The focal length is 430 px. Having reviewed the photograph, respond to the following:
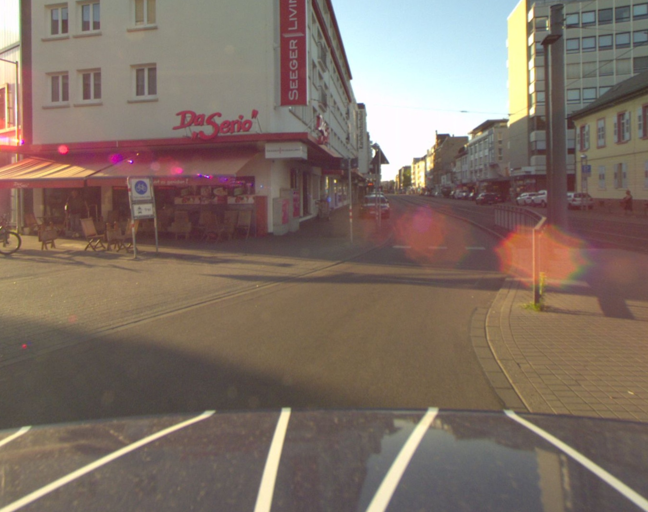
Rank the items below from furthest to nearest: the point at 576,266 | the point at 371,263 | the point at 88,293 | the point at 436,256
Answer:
the point at 436,256 > the point at 371,263 > the point at 576,266 > the point at 88,293

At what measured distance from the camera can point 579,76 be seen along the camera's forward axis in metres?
55.2

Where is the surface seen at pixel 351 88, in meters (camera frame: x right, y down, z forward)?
(3.34, -21.73, 54.56)

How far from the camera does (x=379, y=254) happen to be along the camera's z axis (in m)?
12.3

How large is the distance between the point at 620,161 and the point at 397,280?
37732 mm

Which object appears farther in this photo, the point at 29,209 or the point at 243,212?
the point at 29,209

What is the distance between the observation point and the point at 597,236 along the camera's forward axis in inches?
615

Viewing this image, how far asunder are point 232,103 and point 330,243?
630cm

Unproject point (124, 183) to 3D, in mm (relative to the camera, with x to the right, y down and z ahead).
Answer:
(-6160, -2185, 12611)

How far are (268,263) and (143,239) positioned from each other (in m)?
7.21

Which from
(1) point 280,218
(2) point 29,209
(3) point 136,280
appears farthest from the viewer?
(2) point 29,209

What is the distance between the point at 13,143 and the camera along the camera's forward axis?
56.1ft

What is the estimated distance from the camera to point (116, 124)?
15883mm

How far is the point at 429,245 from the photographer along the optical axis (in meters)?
14.3

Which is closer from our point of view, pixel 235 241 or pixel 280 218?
pixel 235 241

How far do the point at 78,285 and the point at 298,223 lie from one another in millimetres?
10576

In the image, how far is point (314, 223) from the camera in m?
22.7

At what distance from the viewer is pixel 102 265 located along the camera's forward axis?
35.8 feet

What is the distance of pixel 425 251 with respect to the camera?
1290cm

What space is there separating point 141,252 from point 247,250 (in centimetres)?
323

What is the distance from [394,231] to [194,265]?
34.8ft

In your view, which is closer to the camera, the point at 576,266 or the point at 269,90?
the point at 576,266

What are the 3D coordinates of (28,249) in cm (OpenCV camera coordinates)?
(-991, -20, 1376)
